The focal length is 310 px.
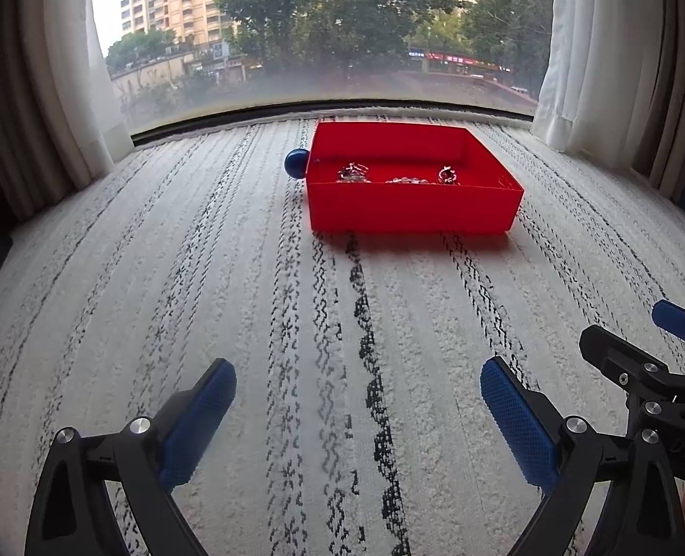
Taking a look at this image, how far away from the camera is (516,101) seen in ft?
1.833

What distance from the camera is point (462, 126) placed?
0.536m

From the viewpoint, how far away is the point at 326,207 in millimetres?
260

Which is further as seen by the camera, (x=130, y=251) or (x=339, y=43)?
(x=339, y=43)

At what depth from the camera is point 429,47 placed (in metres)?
0.486

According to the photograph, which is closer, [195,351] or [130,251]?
[195,351]

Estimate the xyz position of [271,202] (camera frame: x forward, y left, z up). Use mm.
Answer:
(327, 79, 83)

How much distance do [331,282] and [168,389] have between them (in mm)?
146

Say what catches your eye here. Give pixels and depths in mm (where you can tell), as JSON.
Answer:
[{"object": "rug", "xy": [204, 267], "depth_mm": 256}, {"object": "bead chain", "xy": [408, 180]}, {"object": "window sill", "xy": [255, 114]}, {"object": "red open tray", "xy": [405, 210], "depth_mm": 261}]

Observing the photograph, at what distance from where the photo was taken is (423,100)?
1.860 ft

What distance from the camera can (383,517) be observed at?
0.122 m

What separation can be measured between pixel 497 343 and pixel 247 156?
41.7 centimetres

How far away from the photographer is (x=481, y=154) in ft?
1.066

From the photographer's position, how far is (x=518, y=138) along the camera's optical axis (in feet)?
1.683

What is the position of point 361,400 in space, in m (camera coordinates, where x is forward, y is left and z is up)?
(0.172, -0.011, -0.073)

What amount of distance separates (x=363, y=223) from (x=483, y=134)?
423 mm

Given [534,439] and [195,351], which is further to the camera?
[195,351]

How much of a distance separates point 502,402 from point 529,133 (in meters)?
0.697
